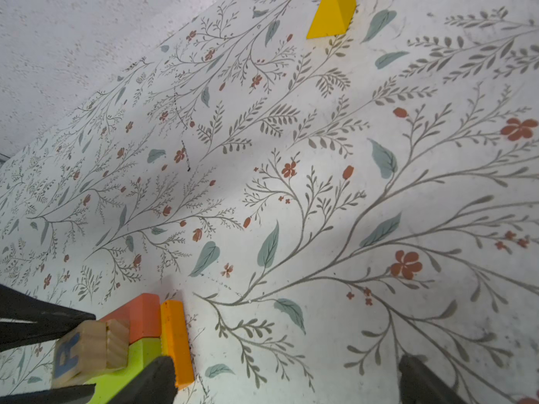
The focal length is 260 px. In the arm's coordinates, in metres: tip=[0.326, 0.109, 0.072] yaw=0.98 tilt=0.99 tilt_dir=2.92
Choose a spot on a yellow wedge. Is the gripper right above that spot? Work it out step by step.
Yellow wedge: pixel (330, 17)
Going straight down, the gripper lands at: (337, 364)
Gap right in the image: about 0.022 m (measured parallel to the ground, though from here the point appears left of the landing spot)
Gap up in the image: about 0.244 m
Image right, in the arm's axes = (cos(yaw), sin(yaw)) = (cos(0.98), sin(0.98)) = (0.557, 0.830)
Image up, in the arm's axes = (-sin(yaw), cos(yaw)) = (-0.830, 0.557)
Move = gap right * image right + gap up * image up = 0.022 * (0.557, 0.830) + 0.244 * (-0.830, 0.557) = (-0.190, 0.154) m
New position = tip + move = (0.326, 0.109) + (-0.190, 0.154) = (0.136, 0.263) m
Length of the move = sqrt((-0.190)^2 + 0.154^2) = 0.245 m
Lined up (within 0.02 m)? 0.245 >= 0.02, so no
